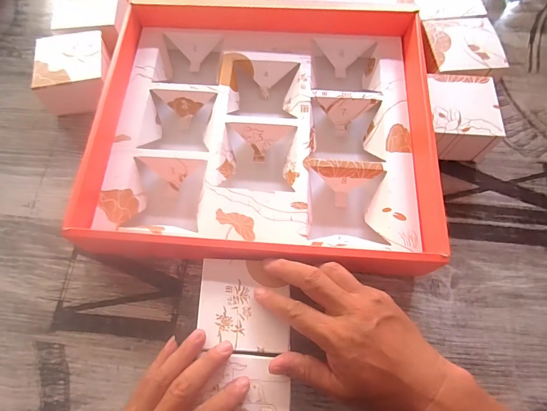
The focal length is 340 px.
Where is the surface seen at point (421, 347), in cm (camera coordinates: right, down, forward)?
(12.1, 11.7, 28.2)

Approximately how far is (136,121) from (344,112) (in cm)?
25.8

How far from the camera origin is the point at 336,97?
17.04 inches

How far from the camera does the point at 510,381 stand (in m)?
0.348

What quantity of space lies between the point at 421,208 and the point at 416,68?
170mm

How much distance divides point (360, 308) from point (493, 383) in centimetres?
19.0

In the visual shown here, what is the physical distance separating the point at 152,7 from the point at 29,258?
365mm

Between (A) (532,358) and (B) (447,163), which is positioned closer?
(A) (532,358)

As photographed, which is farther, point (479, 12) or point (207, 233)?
point (479, 12)

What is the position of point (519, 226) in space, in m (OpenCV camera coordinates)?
(0.284, 0.026, 0.416)

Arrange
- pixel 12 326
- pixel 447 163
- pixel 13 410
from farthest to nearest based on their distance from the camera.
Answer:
pixel 447 163
pixel 12 326
pixel 13 410

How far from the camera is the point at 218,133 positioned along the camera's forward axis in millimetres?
408

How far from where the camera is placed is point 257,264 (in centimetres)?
33.0

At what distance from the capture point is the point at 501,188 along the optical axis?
0.438 m

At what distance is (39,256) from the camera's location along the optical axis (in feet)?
1.234

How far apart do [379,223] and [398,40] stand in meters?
0.252

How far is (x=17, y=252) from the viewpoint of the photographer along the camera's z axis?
0.377 m

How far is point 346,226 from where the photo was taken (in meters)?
0.399

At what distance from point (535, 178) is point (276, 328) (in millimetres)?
379

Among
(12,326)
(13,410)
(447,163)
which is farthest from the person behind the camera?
(447,163)

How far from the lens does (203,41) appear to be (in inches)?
18.97

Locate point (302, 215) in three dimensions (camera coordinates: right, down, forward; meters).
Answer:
(0.030, 0.011, 0.366)
